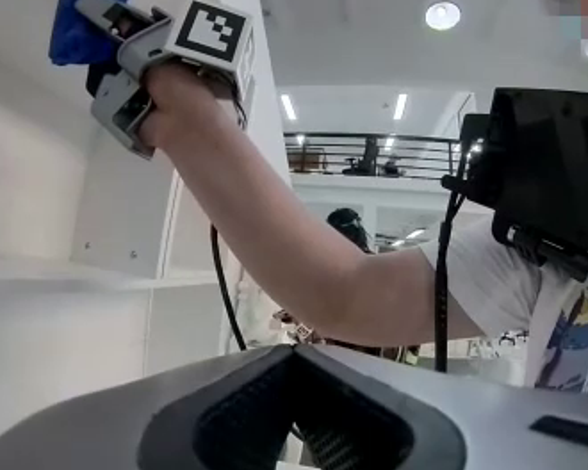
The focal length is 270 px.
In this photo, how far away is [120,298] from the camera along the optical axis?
648 millimetres

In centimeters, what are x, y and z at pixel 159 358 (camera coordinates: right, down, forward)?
(-40.7, 38.2, 74.1)

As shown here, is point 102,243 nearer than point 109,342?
Yes

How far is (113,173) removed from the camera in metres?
0.48

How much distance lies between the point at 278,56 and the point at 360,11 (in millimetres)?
1915

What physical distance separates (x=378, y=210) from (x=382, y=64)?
3.00m

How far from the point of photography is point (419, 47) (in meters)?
4.06

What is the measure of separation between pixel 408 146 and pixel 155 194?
5544 millimetres

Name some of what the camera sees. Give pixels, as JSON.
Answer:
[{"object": "black box", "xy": [556, 168]}]

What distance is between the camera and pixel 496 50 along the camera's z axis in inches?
139.93

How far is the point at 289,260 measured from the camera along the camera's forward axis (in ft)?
0.87

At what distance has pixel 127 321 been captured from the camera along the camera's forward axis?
0.67 meters

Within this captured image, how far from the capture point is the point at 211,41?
19.4cm

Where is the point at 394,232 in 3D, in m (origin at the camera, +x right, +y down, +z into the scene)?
(2.133, -0.040, 5.487)

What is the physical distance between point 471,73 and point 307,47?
10.979 ft

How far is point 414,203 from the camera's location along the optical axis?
4.75 meters

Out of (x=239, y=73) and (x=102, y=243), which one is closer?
(x=239, y=73)

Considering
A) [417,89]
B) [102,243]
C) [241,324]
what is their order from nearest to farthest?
[102,243] < [241,324] < [417,89]
